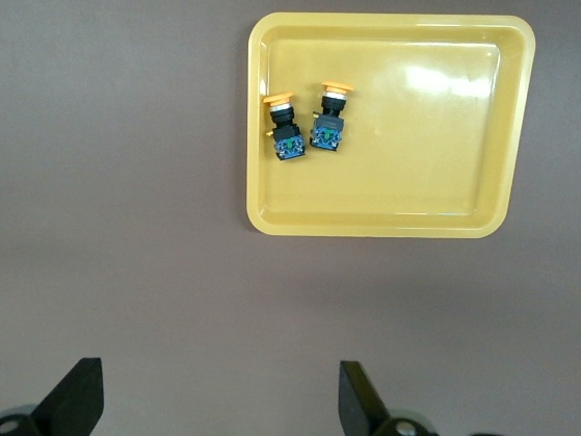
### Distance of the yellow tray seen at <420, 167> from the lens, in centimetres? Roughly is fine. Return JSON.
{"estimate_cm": 53}

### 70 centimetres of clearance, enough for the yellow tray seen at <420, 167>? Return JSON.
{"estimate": true}

